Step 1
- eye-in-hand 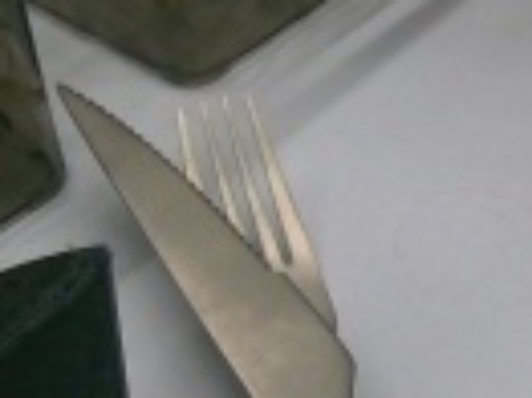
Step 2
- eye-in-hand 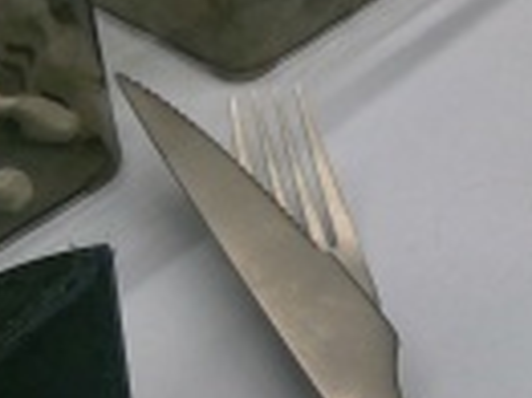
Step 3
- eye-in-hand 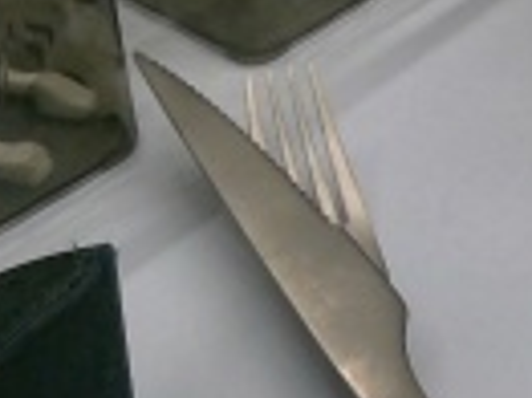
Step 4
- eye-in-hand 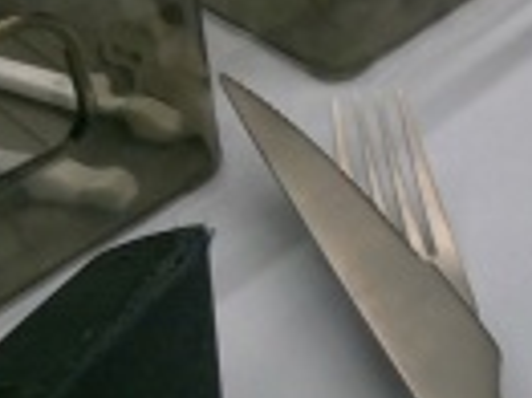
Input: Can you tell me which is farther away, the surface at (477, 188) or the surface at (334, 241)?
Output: The surface at (477, 188)
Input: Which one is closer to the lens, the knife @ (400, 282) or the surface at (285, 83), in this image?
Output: The knife @ (400, 282)
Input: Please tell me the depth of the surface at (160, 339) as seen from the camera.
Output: 8.9 cm
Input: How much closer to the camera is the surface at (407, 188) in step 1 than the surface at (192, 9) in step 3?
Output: 4.7 cm
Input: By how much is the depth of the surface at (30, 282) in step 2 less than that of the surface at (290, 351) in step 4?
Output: 10.9 cm
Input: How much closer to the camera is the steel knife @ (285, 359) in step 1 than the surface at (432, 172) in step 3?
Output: 5.9 cm
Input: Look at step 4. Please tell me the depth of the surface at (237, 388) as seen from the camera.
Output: 18.7 cm
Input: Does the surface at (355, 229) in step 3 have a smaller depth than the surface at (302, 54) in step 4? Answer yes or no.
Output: Yes
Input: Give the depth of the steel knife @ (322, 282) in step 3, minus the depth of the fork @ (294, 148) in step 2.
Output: -5.6 cm
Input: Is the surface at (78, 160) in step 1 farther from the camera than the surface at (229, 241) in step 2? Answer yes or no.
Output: Yes
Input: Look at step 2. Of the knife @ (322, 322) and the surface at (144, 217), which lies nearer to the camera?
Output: The knife @ (322, 322)
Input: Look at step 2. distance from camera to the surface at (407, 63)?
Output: 26.5 cm
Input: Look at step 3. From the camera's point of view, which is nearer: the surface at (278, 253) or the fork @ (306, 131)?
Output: The surface at (278, 253)
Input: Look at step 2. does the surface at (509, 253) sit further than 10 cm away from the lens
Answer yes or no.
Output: Yes
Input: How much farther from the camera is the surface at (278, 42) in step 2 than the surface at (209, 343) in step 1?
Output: 6.8 cm
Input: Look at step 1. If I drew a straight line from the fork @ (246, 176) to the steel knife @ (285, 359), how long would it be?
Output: 6.8 cm
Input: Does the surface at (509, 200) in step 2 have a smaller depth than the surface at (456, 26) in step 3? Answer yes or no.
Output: Yes
